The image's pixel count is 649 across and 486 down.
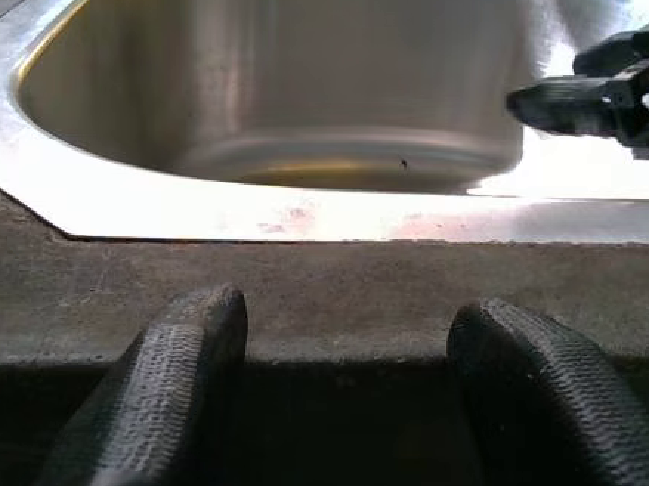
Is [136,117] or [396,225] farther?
[136,117]

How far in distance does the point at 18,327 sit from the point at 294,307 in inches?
1.98

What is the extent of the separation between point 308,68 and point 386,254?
478mm

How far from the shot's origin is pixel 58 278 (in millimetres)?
118

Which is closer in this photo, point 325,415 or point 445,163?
point 325,415

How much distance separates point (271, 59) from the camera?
56.3cm

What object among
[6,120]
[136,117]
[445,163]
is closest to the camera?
[6,120]

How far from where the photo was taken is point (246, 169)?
0.552 m

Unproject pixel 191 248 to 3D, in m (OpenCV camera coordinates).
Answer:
(-0.029, 0.001, 0.131)

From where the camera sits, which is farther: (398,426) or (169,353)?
(398,426)

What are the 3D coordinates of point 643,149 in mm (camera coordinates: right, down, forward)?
(133, -39, 256)

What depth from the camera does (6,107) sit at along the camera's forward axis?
191mm

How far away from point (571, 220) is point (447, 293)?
0.051 meters

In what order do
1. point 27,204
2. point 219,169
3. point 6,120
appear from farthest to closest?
point 219,169
point 6,120
point 27,204

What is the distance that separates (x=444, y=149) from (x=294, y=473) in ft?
1.788

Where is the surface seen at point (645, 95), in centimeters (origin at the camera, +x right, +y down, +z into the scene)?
(12.8, -5.9, 24.5)

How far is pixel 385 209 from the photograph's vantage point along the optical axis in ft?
0.501

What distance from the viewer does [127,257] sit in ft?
0.413

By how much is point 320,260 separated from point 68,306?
0.052 m

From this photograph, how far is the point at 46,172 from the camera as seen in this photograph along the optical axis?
0.155 meters

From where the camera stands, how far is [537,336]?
0.266 feet

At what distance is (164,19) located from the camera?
1.530 feet

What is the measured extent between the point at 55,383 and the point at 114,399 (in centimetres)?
4.0
